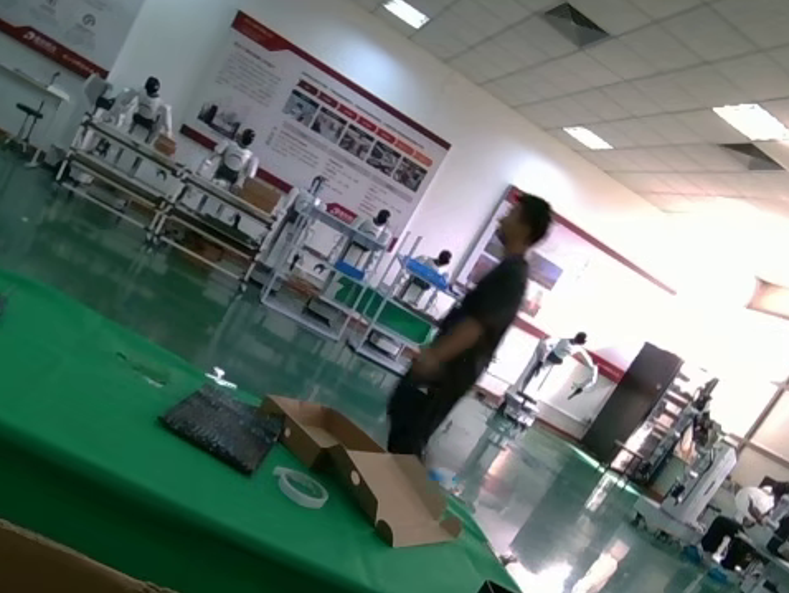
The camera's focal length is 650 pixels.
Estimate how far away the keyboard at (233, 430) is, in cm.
112.8
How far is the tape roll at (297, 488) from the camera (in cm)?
106.9
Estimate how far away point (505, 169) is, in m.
7.903
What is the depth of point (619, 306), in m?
7.913
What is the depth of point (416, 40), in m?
7.213
